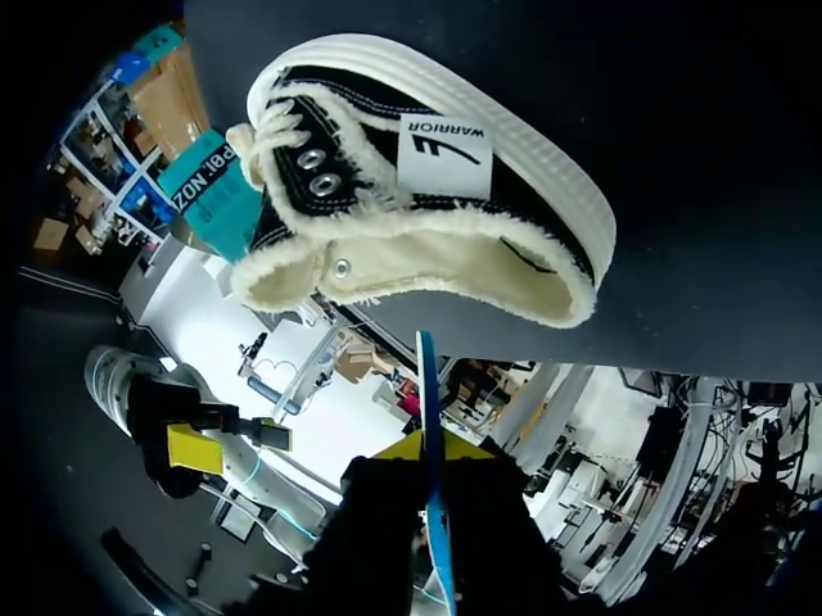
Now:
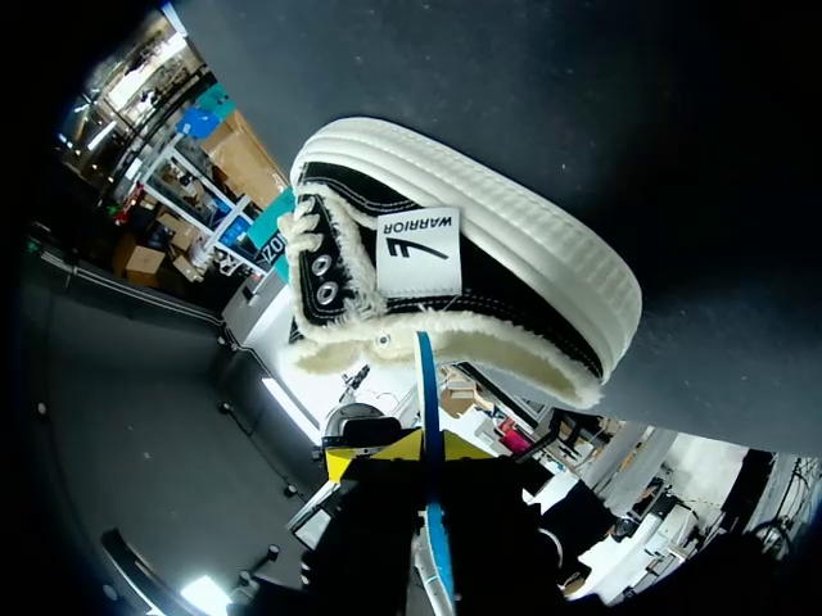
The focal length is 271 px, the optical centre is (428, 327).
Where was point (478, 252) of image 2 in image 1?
[503, 167]
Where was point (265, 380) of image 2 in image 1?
[163, 360]
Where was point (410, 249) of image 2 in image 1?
[440, 149]
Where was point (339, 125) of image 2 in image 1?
[341, 37]
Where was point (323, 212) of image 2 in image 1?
[308, 112]
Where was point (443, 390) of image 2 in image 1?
[341, 355]
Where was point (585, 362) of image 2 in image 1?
[589, 275]
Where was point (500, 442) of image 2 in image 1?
[398, 405]
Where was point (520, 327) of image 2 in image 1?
[548, 235]
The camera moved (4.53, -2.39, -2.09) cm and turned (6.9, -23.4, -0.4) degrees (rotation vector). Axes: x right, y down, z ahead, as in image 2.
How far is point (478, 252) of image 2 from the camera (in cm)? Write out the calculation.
Same point in image 1: (503, 167)
Lens distortion: too large to triangulate
Depth by eye ≈ 9.7 cm
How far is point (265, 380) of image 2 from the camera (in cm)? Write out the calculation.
Same point in image 1: (163, 360)
Lens distortion: too large to triangulate
Depth by eye ≈ 319.5 cm
